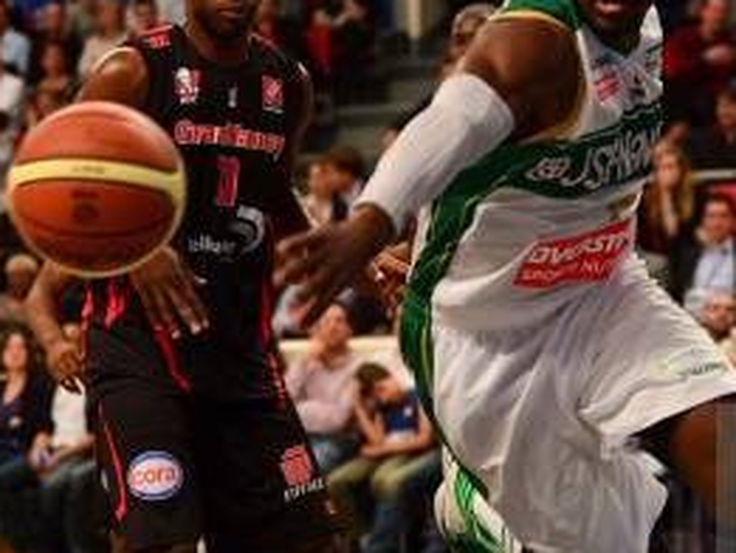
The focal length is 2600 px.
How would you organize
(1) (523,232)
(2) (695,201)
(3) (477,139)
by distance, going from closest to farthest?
1. (3) (477,139)
2. (1) (523,232)
3. (2) (695,201)

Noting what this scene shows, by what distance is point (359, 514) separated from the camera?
13.3 meters

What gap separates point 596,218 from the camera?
5.44 m

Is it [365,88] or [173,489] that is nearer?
[173,489]

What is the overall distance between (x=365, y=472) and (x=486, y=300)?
7753mm

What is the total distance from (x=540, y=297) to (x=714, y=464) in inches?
21.7

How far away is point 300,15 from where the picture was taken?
751 inches

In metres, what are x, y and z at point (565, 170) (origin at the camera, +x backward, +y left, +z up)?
(-5.25, -0.40, 0.21)

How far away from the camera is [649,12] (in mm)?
5538

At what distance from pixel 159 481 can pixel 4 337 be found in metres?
10.2

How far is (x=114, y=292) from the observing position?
5417 mm

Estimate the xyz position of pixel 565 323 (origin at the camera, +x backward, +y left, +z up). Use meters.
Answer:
(-5.53, -0.42, -0.10)

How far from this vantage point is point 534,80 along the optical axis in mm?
4896

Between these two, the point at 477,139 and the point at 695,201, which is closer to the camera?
the point at 477,139

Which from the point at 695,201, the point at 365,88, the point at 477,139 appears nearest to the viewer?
the point at 477,139

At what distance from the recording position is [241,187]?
18.3ft

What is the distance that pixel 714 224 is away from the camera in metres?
13.5

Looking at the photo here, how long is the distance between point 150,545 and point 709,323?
777 cm

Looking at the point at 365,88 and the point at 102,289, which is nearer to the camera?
the point at 102,289

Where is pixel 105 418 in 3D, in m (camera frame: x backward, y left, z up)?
(-5.27, 0.53, -0.29)

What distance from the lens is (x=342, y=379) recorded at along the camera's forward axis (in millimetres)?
13441

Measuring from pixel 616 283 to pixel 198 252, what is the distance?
0.89 metres

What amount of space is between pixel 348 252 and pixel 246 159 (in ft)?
5.25
